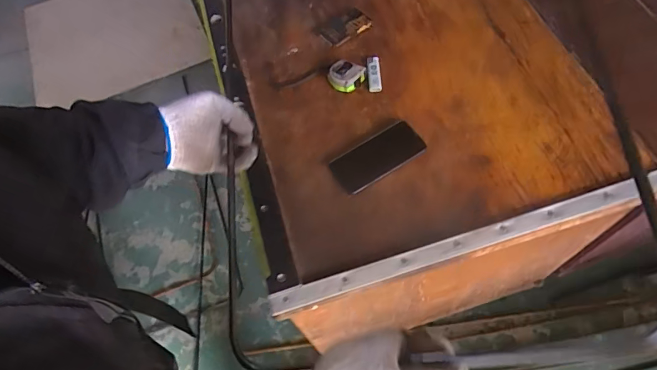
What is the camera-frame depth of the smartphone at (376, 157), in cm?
72.7
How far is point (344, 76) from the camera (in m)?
0.782
